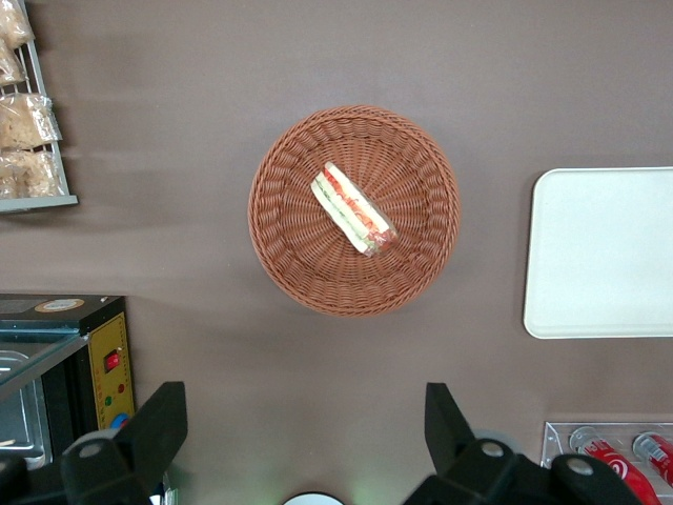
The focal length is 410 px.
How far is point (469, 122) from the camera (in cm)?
59.3
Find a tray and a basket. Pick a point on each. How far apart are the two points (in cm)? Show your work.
Tray: pixel (599, 281), depth ≈ 63.5 cm
Basket: pixel (384, 153), depth ≈ 58.9 cm
Gap in the image plane ≈ 39.2 cm
Depth gap = 63.5 − 58.9 = 4.6 cm
Distance = √(gap in the image plane² + depth gap²) = √(39.2² + 4.6²) = 39.5 cm
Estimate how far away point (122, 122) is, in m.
0.599
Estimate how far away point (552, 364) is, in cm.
66.6
